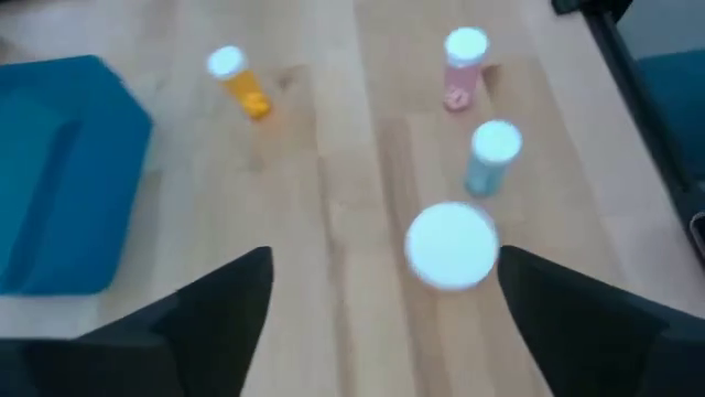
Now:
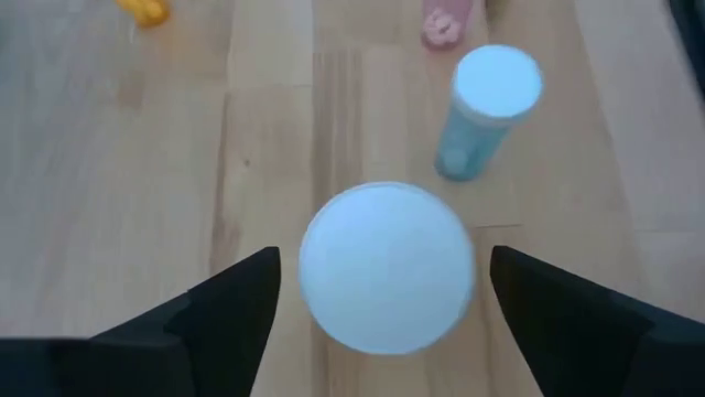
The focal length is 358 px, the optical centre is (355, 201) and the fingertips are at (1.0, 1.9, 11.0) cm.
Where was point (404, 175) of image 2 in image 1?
[446, 196]
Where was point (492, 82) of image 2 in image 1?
[494, 142]
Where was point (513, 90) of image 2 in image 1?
[506, 145]
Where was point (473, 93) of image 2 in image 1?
[483, 148]
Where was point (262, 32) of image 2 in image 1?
[335, 112]
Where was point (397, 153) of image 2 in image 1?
[439, 183]
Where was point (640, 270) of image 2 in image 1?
[608, 242]
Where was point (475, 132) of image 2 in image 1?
[487, 168]
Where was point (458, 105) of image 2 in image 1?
[475, 155]
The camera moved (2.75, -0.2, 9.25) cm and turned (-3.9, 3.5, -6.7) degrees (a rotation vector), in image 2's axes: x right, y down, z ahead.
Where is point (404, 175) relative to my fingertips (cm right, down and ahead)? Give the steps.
Match in image 1: (446, 196)
Lens distortion: small
With the camera's turn undone = (446, 196) rotated by (3.9, -3.5, 6.7) degrees = (425, 181)
Disparity in x = 425 - 404 = 21 px
Pixels from centre = 425 - 355 = 70 px
Depth = (focal length * move right - pixels from centre * move ahead) / disparity = (358 * 2.75 - 70 * 9.25) / 21 = (984.5 - 647.5) / 21 = 337 / 21 = 16.0 cm
Right of the camera = (x - centre x) * depth / focal length = (404 - 355) * 16.0 / 358 = 2.2 cm
Down from the camera = (y - centre y) * depth / focal length = (175 - 201) * 16.0 / 358 = -1.2 cm
Offset = (right, down, depth) - fingertips = (2.2, -1.2, 16.0) - (1.0, 1.9, 11.0) = (1.2, -3.1, 5.0) cm
Is that point where the fingertips would close? no
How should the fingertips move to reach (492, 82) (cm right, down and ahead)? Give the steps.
Match in image 1: (494, 142)
Lens distortion: small
With the camera's turn undone = (494, 142) rotated by (3.9, -3.5, 6.7) degrees = (478, 134)
Disparity in y = 134 - 82 = 52 px
Pixels from centre = 134 - 201 = -67 px
Depth = (focal length * move down - pixels from centre * move ahead) / disparity = (358 * (-0.2) - (-67) * 9.25) / 52 = (-71.6 - (-619.75)) / 52 = 548.15 / 52 = 10.5 cm
Right of the camera = (x - centre x) * depth / focal length = (492 - 355) * 10.5 / 358 = 4.0 cm
Down from the camera = (y - centre y) * depth / focal length = (82 - 201) * 10.5 / 358 = -3.5 cm
Offset = (right, down, depth) - fingertips = (4.0, -3.5, 10.5) - (1.0, 1.9, 11.0) = (3.0, -5.4, -0.5) cm
Is that point where the fingertips would close? no
